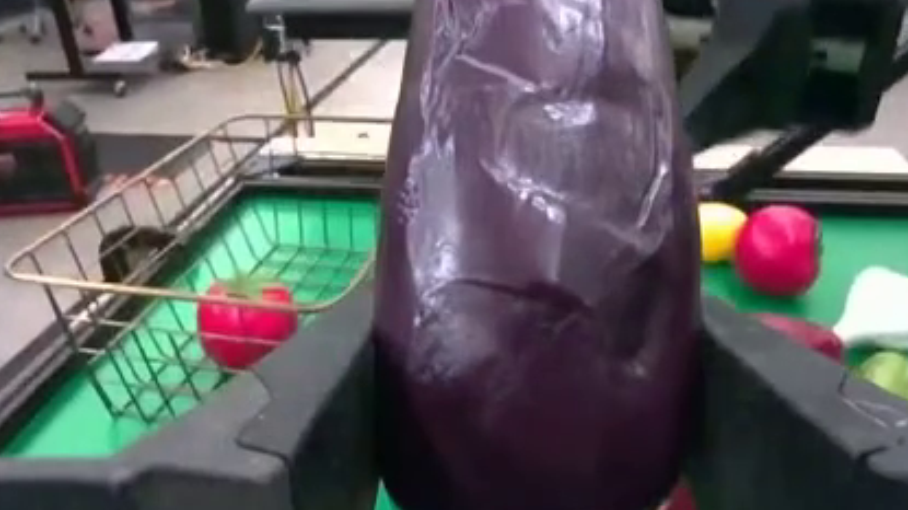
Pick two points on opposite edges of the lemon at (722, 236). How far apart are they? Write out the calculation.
Physical size ~ 4.9 cm
Edge pixels: (722, 204), (722, 261)
Size in pixels = 261 - 204 = 57 px
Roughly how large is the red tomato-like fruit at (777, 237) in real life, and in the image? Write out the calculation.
Physical size ~ 7.0 cm
Edge pixels: (777, 206), (777, 296)
Size in pixels = 296 - 206 = 90 px
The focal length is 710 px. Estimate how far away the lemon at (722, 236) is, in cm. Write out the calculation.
Depth = focal length * physical size / size in pixels = 710 * 4.9 / 57 = 61.0 cm
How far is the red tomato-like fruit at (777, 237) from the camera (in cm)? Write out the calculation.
Depth = focal length * physical size / size in pixels = 710 * 7.0 / 90 = 55.2 cm
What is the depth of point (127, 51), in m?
4.228
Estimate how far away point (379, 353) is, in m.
0.087
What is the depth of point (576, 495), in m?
0.079
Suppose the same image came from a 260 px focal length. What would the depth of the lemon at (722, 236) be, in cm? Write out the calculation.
Depth = focal length * physical size / size in pixels = 260 * 4.9 / 57 = 22.4 cm
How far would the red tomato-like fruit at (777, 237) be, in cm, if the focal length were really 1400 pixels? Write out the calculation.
Depth = focal length * physical size / size in pixels = 1400 * 7.0 / 90 = 108.9 cm
